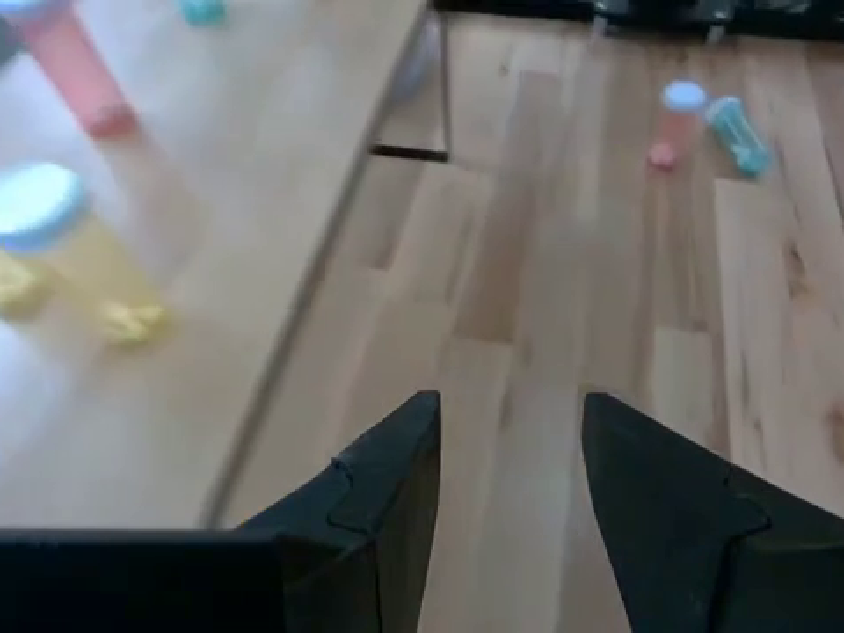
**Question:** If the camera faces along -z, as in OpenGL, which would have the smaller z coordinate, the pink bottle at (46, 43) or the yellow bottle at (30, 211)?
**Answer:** The pink bottle

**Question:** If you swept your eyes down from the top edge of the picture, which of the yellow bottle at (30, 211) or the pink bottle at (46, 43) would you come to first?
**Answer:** The pink bottle

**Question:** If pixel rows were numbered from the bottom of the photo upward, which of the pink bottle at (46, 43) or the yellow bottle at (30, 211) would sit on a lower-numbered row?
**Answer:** The yellow bottle

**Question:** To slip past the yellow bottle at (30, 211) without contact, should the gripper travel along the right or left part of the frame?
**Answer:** Right

